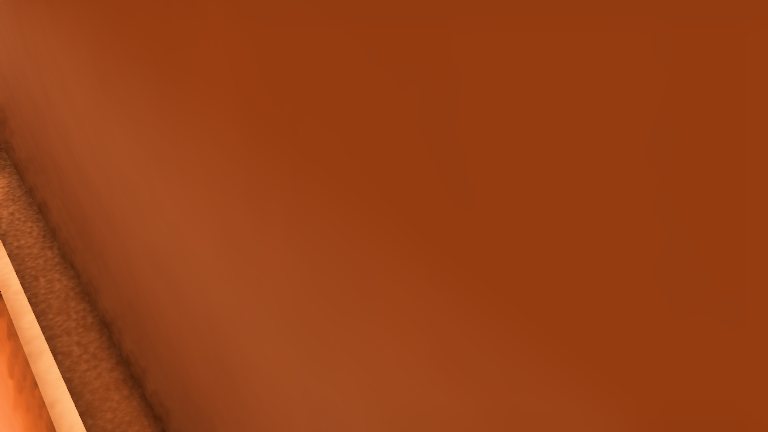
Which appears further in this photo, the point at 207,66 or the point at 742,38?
the point at 207,66

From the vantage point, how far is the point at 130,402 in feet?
3.748

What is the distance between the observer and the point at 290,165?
27.0cm

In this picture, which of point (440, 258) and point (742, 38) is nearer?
point (742, 38)

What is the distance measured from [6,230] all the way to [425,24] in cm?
181.8

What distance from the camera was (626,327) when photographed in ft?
0.488

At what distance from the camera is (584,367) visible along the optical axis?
6.52 inches

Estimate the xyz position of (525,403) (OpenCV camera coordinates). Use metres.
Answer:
(0.049, 0.065, 0.193)

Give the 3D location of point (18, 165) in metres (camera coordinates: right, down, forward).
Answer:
(-1.120, -0.155, 1.697)

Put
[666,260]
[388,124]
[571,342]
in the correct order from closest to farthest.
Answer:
[666,260], [571,342], [388,124]

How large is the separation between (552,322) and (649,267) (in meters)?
0.041

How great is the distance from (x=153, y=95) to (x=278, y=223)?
0.171 meters

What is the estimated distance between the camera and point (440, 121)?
177mm

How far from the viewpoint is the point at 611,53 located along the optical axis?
0.126m

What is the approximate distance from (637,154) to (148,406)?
1213 millimetres

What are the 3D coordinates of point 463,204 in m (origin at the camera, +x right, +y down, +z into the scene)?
(0.026, -0.004, 0.182)

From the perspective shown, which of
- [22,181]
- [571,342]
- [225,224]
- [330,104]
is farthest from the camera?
[22,181]

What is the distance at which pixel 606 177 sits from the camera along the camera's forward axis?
13.8 cm

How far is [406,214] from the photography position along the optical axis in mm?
209

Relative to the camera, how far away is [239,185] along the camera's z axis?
1.088 ft

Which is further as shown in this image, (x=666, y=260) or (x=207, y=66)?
(x=207, y=66)

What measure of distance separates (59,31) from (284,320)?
0.436 metres

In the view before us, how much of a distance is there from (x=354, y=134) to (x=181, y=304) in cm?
42.5
